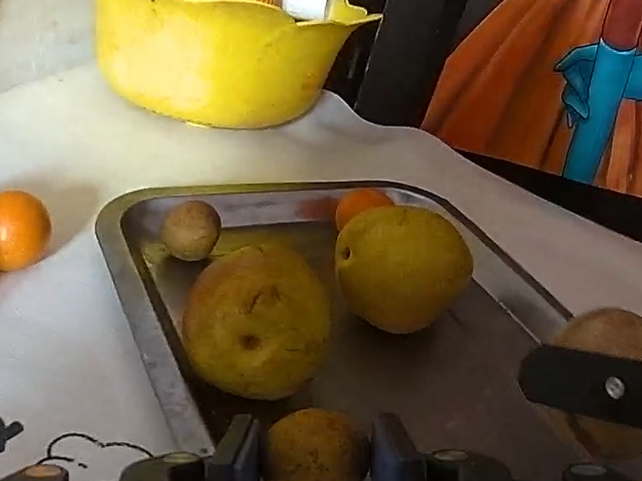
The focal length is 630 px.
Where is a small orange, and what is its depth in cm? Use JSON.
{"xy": [13, 230], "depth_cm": 23.1}
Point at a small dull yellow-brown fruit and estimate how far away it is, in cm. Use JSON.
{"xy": [315, 459], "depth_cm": 12.9}
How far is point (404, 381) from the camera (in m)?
0.249
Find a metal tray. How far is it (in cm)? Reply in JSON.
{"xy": [140, 285], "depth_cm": 24.1}
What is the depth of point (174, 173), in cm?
35.4
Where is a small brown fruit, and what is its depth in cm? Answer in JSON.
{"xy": [191, 230], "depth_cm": 27.3}
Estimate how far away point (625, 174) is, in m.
0.903
